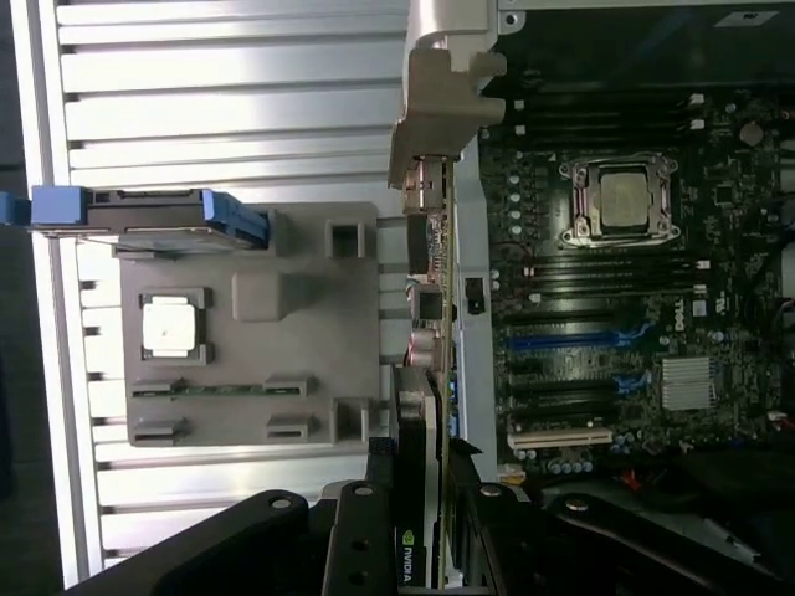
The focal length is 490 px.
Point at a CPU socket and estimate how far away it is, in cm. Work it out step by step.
Location: (619, 193)
Opposite edges: (572, 204), (670, 198)
Size in the image = √((670 − 572)² + (204 − 198)²) = 98 px
Real size ≈ 8.4 cm
Distance = focal length × real size / size in the image = 490 × 8.4 / 98 = 42.0 cm
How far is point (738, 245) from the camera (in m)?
0.415
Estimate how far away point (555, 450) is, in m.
0.420
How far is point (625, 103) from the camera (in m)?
0.404
